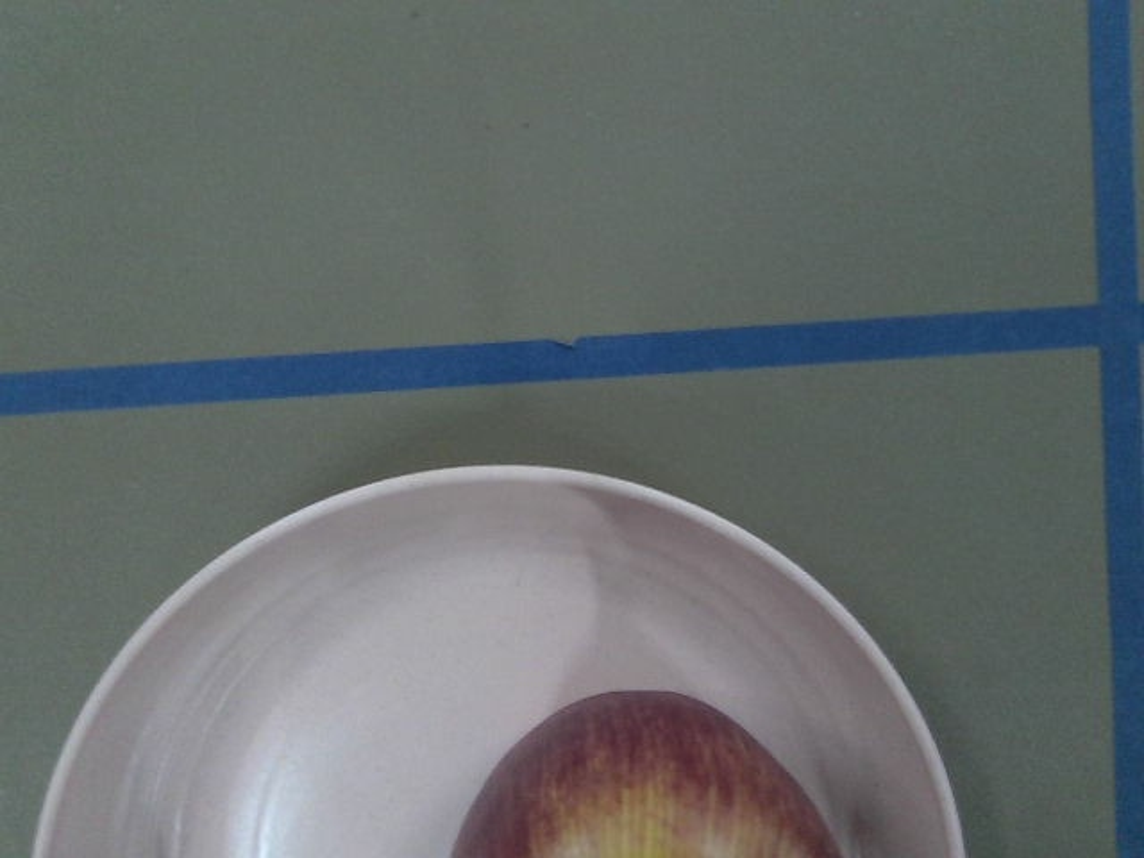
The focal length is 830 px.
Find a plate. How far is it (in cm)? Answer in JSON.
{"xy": [319, 701], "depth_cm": 19.1}
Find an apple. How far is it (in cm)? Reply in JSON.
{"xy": [630, 773], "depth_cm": 15.1}
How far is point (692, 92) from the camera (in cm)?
19.3
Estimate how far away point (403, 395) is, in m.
0.196
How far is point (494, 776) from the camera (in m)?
0.170
